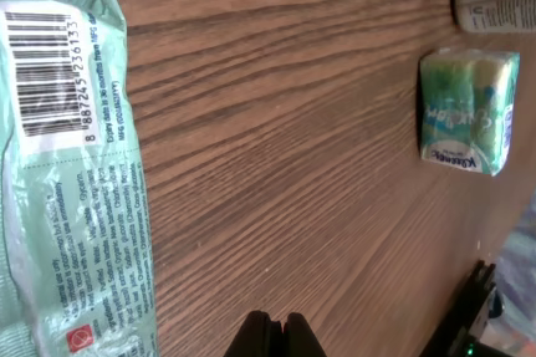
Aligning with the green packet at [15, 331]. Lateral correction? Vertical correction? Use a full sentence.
For a straight-on approach to the green packet at [15, 331], shift the end effector 2.0 in left and 0.4 in up.
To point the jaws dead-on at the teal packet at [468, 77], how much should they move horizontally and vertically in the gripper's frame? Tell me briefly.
The gripper should go 4.5 in right and 1.1 in up.
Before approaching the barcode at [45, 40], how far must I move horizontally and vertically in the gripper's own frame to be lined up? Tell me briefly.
It's 1.7 in left and 2.5 in up.
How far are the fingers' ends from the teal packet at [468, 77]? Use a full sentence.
Measured at the fingertips, my distance to the teal packet at [468, 77] is 8.2 in.
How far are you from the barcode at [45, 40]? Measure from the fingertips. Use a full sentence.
The straight-line distance between the gripper tips and the barcode at [45, 40] is 3.1 in.
